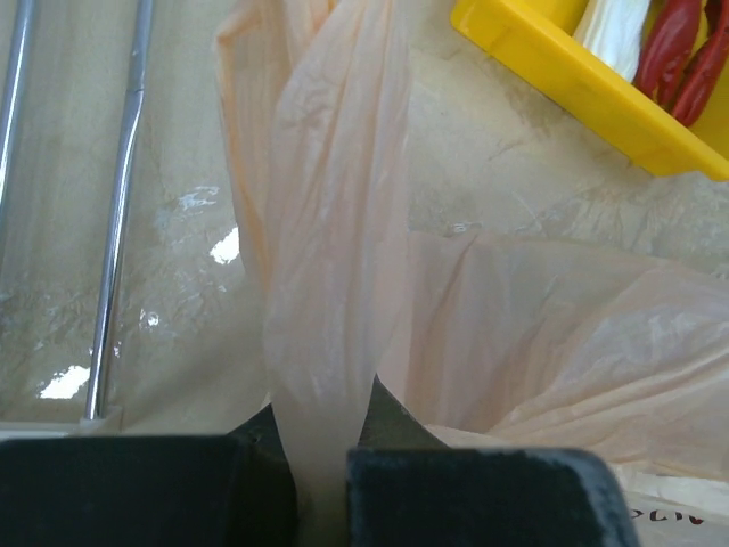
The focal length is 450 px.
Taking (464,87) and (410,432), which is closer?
(410,432)

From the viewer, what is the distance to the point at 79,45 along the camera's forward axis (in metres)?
0.26

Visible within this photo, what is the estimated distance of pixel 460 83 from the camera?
0.32m

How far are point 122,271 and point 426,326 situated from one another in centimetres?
19.5

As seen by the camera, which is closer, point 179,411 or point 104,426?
point 104,426

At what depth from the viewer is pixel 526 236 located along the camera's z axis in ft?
1.10

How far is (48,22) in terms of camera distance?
0.26 meters

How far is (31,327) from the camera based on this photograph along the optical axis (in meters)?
0.25

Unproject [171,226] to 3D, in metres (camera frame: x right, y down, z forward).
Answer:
(-0.123, -0.031, 0.271)

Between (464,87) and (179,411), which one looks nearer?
(179,411)

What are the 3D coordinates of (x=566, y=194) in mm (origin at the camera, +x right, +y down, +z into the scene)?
(152, -65, 346)

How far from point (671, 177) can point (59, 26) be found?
0.46 meters

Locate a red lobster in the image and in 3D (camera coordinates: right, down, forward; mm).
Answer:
(678,57), at (227, -163, 326)

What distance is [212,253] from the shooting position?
277 millimetres

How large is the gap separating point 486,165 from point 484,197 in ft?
0.08

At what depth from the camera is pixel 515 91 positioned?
33.6 cm

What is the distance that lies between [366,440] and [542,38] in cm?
28.8

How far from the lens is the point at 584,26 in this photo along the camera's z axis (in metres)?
0.31
